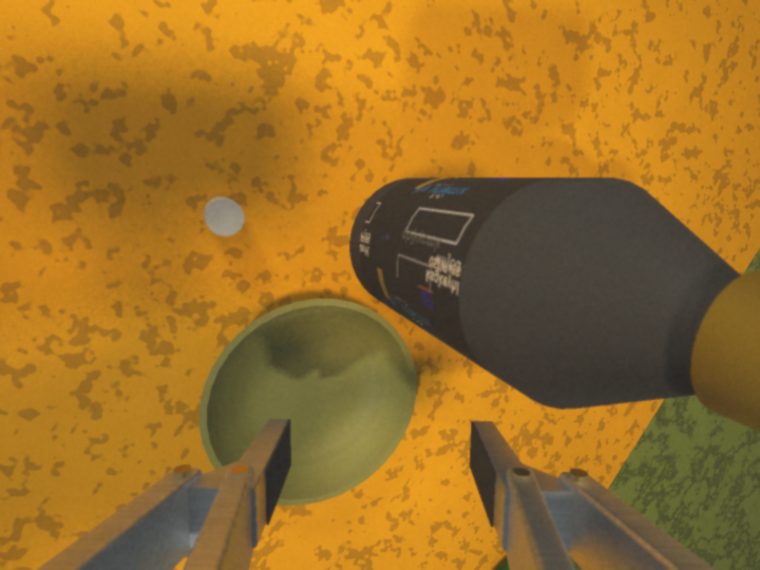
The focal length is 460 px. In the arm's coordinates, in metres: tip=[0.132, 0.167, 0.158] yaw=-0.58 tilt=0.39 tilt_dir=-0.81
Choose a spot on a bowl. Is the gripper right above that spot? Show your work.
Bowl: pixel (316, 386)
Where the gripper would land: (326, 367)
Offset right in the picture ~ -0.005 m
Offset up in the picture ~ -0.008 m
Picture right, in the arm's axes = (cos(yaw), sin(yaw)) = (cos(-0.58), sin(-0.58)) = (0.836, -0.548)
Picture up, in the arm's axes = (-sin(yaw), cos(yaw)) = (0.548, 0.836)
Move = offset right * picture right + offset up * picture up = -0.005 * (0.836, -0.548) + (-0.008) * (0.548, 0.836) = (-0.009, -0.004) m
New position = tip + move = (0.132, 0.167) + (-0.009, -0.004) = (0.123, 0.163) m
Length of the move = sqrt((-0.009)**2 + (-0.004)**2) = 0.010 m
Lined up (within 0.02 m)? 0.010 < 0.02, so yes
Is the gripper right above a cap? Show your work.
Cap: pixel (224, 216)
Where the gripper would land: (326, 367)
Offset right in the picture ~ -0.043 m
Offset up in the picture ~ 0.076 m
Picture right, in the arm's axes = (cos(yaw), sin(yaw)) = (cos(-0.58), sin(-0.58)) = (0.836, -0.548)
Picture up, in the arm's axes = (-sin(yaw), cos(yaw)) = (0.548, 0.836)
Move = offset right * picture right + offset up * picture up = -0.043 * (0.836, -0.548) + 0.076 * (0.548, 0.836) = (0.006, 0.087) m
New position = tip + move = (0.132, 0.167) + (0.006, 0.087) = (0.138, 0.254) m
Length of the move = sqrt(0.006**2 + 0.087**2) = 0.087 m
Lined up (within 0.02 m)? 0.087 >= 0.02, so no
